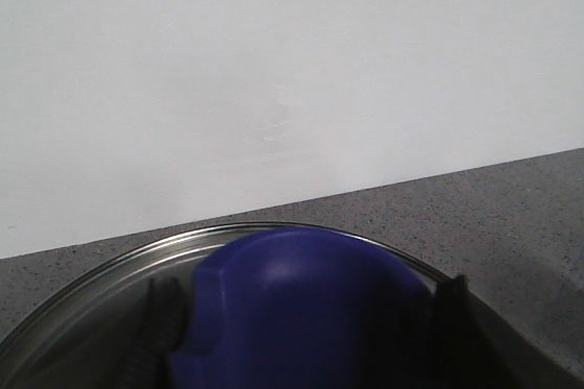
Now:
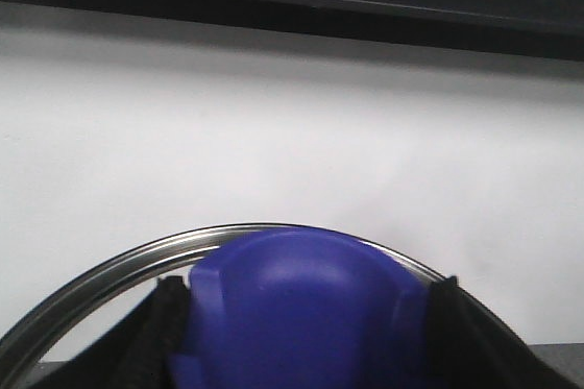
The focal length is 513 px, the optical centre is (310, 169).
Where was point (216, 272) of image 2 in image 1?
on the gripper
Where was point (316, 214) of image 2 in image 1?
[27, 58]
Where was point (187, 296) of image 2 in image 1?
on the gripper
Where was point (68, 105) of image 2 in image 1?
out of view
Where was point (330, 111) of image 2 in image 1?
out of view
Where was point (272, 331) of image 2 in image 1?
moved
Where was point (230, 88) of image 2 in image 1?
out of view
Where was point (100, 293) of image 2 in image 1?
moved
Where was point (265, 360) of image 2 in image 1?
moved
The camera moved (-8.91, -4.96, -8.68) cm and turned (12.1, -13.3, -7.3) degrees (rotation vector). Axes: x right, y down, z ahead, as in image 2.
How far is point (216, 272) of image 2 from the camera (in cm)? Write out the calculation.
Same point in image 1: it moves with the camera, so can't triangulate
Depth ≈ 11.2 cm
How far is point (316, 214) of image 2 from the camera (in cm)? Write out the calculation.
Same point in image 1: (27, 58)
Lens distortion: small
With the camera's turn undone = (27, 58) rotated by (-12.1, 13.3, 7.3) degrees = (180, 149)
Parallax in x = 180 − 316 = -136 px
Pixels from centre = 180 − 310 = -130 px
Depth = (focal length × move right − pixels from centre × move ahead) ÷ parallax = (513 × (-8.91) − (-130) × (-8.68)) ÷ (-136) = (-4570.83 − 1128.4) ÷ (-136) = -5699.23 ÷ (-136) = 41.9 cm
